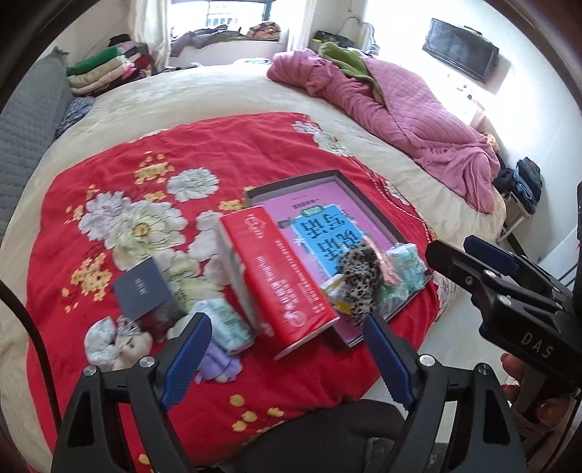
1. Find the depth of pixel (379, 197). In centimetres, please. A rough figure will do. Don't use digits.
Forty-nine centimetres.
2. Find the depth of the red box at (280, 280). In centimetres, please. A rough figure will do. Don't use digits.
Twenty-four centimetres.
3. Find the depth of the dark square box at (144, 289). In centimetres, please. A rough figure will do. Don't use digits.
Twenty-three centimetres.
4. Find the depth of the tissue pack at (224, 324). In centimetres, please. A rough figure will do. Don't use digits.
Twenty-five centimetres.
